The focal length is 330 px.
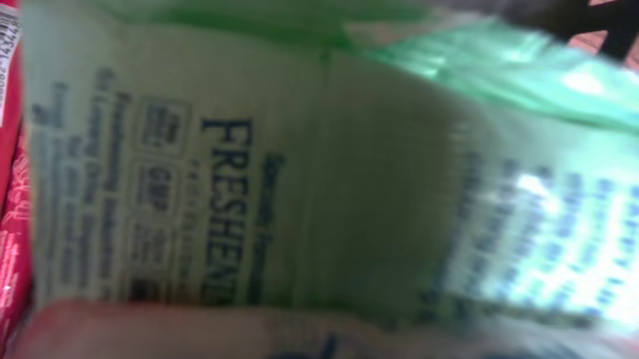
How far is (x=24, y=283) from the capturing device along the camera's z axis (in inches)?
3.85

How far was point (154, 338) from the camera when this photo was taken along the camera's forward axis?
7.7cm
